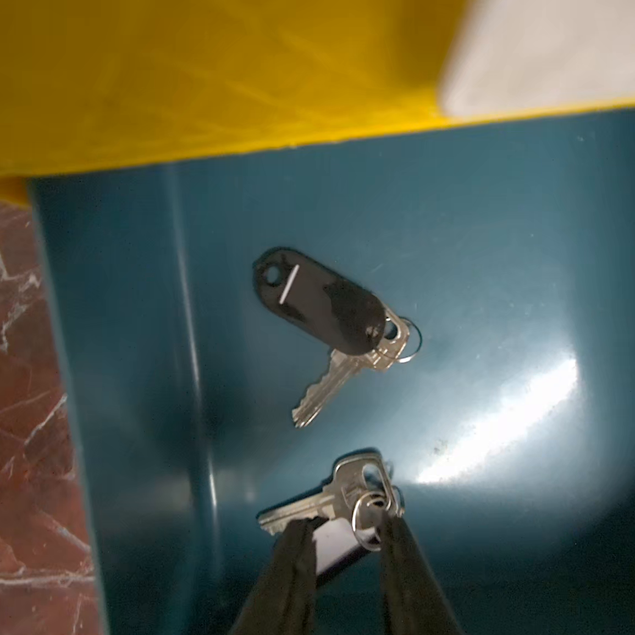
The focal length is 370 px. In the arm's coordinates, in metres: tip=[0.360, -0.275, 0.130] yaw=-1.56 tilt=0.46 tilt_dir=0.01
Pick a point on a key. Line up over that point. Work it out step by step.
Key: pixel (346, 365)
Spot straight below the gripper: (346, 468)
Gap right in the image ≈ -0.001 m
Gap up in the image ≈ 0.038 m
Image right, in the arm's axes = (cos(yaw), sin(yaw)) = (cos(-1.56), sin(-1.56)) = (0.011, -1.000)
Image up, in the arm's axes = (-sin(yaw), cos(yaw)) = (1.000, 0.011)
Move = gap right × image right + gap up × image up = -0.001 × (0.011, -1.000) + 0.038 × (1.000, 0.011) = (0.038, 0.001) m
Target = tip + move = (0.360, -0.275) + (0.038, 0.001) = (0.398, -0.274) m
Length of the move = √(0.038² + 0.001²) = 0.038 m
Lined up to begin with (within 0.02 m)? 0.038 ≥ 0.02, so no
